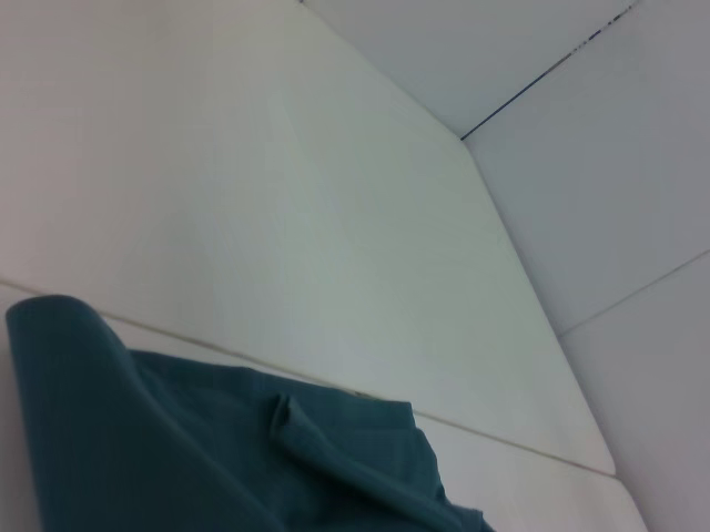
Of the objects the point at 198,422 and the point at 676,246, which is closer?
the point at 198,422

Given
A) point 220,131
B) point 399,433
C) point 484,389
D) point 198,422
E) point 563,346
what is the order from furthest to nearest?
point 563,346 → point 484,389 → point 220,131 → point 399,433 → point 198,422

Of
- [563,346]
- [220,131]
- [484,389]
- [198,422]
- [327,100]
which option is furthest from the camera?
[563,346]

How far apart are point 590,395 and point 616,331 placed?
0.085m

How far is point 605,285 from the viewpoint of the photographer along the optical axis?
87.7 cm

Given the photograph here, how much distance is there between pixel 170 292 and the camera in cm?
37.7

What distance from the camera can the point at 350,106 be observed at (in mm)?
773

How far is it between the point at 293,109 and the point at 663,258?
498 mm

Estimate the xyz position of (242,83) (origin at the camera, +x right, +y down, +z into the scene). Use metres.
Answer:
(-0.092, -0.165, 0.595)

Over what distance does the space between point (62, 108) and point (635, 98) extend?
0.764 meters

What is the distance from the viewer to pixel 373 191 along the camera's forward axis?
0.686m

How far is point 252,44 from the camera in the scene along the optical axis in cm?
65.9

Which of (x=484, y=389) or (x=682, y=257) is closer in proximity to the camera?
(x=484, y=389)

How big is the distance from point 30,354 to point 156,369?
0.074m

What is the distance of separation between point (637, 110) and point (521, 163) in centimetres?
17.1

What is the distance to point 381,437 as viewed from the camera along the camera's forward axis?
432 millimetres

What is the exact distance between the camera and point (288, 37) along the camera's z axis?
74.9cm

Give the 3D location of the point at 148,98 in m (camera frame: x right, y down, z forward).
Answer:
(-0.138, -0.120, 0.469)

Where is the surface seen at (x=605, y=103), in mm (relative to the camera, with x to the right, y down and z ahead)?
(354, -231, 939)

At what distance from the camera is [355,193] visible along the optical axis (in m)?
0.648

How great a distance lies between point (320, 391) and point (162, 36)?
0.310 metres

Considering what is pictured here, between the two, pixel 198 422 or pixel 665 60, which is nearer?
pixel 198 422

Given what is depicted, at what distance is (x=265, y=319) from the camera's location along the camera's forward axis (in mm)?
428
